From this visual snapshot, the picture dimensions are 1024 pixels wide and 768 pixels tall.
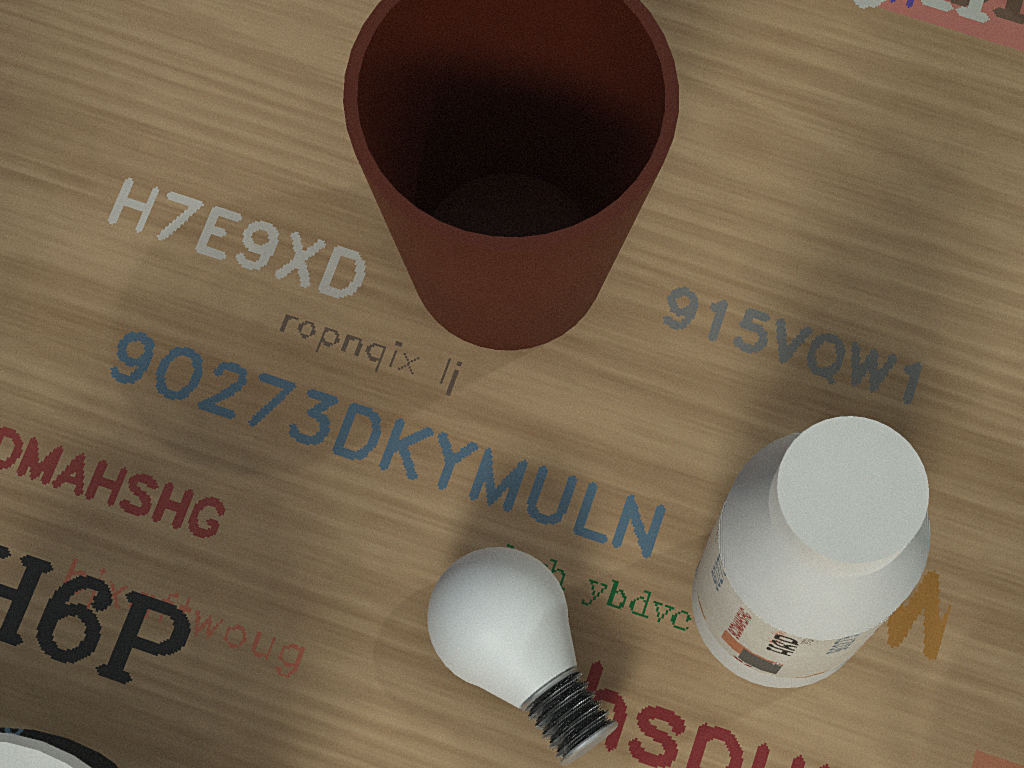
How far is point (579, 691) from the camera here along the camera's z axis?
0.479m

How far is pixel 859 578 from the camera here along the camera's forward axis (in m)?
0.416

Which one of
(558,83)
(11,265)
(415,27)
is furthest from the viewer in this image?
(11,265)

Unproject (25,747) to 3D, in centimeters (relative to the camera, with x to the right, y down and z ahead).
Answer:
(-9.5, 7.1, 39.9)

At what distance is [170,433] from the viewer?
0.518 metres

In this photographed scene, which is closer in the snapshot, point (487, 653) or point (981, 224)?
point (487, 653)

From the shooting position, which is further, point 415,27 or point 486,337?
point 486,337

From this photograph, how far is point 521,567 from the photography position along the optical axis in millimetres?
479

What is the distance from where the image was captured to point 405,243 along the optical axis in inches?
18.19

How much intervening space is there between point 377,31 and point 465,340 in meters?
0.104

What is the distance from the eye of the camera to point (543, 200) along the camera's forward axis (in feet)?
1.753

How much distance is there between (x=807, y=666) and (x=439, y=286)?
12.2 cm

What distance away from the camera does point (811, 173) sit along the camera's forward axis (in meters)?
0.542

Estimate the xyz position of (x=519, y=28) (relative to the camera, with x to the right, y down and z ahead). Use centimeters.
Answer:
(0.2, -8.2, 47.6)

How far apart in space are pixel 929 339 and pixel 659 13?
115 mm

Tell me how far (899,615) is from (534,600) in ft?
0.314

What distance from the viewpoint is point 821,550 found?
402 mm
